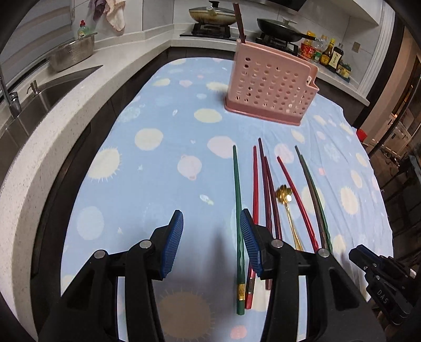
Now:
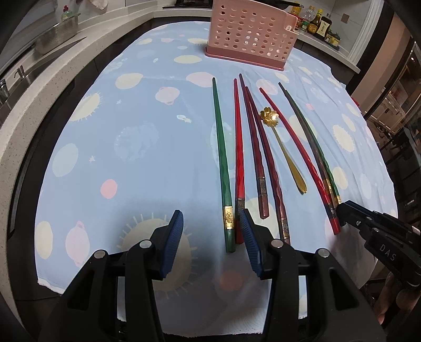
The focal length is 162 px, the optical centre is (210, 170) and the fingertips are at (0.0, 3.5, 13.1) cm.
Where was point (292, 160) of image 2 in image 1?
[298, 237]
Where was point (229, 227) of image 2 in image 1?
[241, 298]
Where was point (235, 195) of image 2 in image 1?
[247, 274]
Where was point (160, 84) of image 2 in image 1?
[182, 150]
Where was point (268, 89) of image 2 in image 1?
[285, 156]
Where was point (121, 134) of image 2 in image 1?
[146, 210]
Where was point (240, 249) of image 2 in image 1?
[248, 313]
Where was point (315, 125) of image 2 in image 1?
[324, 193]
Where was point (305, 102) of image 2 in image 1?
[318, 166]
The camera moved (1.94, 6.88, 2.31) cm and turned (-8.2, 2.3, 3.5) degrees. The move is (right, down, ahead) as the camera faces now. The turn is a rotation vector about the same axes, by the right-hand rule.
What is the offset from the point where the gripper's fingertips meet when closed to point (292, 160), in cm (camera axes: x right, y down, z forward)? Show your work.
Match in image 1: (298, 237)
Lens distortion: too large to triangulate
Depth by eye ≈ 17.5 cm
Right of the camera ≈ 9.7 cm
Down from the camera ≈ -1.3 cm
From the fingertips = (right, down, depth) − fingertips = (9.7, -1.3, 17.5) − (0.0, 3.5, 13.1) = (9.7, -4.8, 4.4) cm
Between the fingers? no
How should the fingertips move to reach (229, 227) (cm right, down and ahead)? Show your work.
Match in image 1: (241, 298)
Lens distortion: too large to triangulate
Depth by eye ≈ 13.0 cm
Right of the camera = (x − centre x) × depth / focal length = (229 − 210) × 13.0 / 162 = 1.5 cm
Down from the camera = (y − centre y) × depth / focal length = (227 − 170) × 13.0 / 162 = 4.6 cm
From the fingertips = (right, down, depth) − fingertips = (1.5, 4.6, 13.0) − (0.0, 3.5, 13.1) = (1.5, 1.1, -0.1) cm
Between the fingers? maybe
